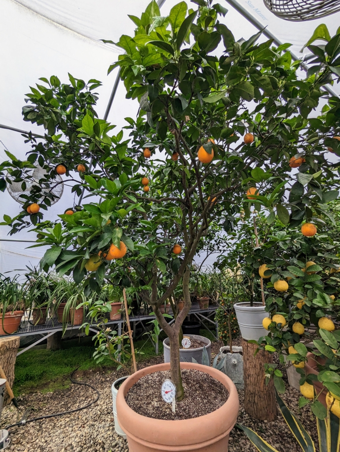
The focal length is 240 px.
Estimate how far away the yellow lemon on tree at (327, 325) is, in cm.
92.2
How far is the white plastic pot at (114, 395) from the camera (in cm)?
141.5
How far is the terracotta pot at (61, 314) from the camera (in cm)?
255.3
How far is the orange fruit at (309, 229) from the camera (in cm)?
83.9
